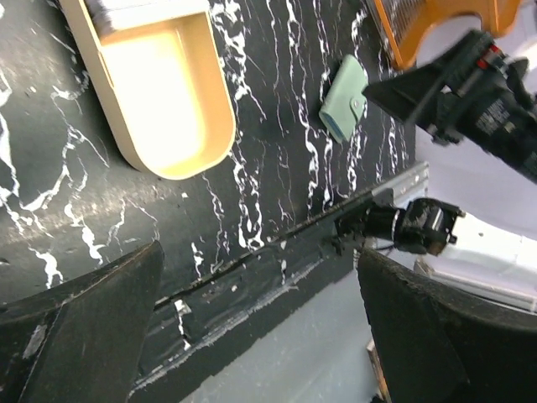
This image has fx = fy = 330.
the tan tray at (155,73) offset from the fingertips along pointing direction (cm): 19.1
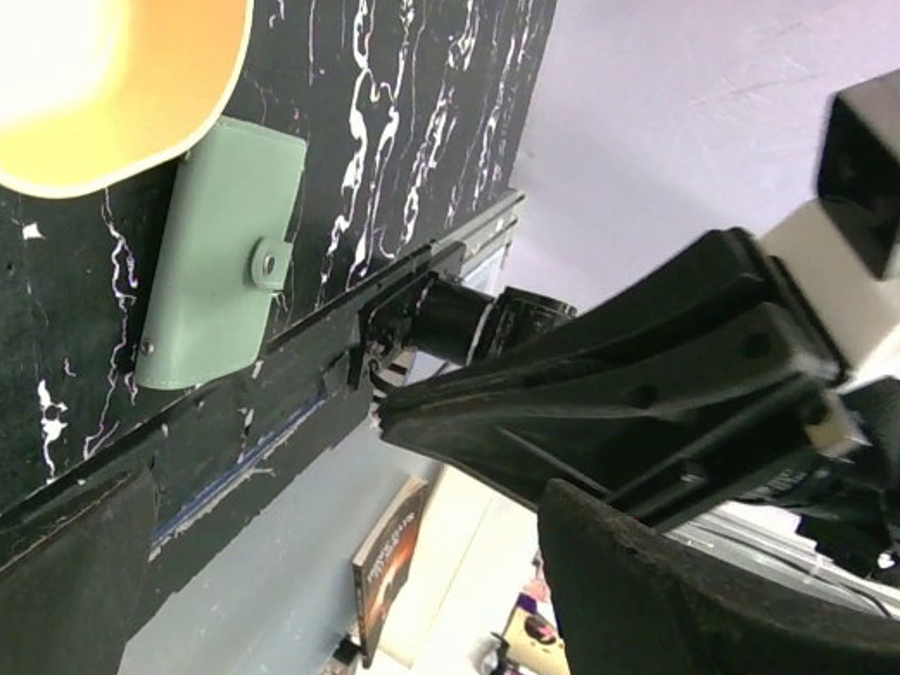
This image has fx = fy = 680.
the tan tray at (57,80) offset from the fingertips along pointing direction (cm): 10.0
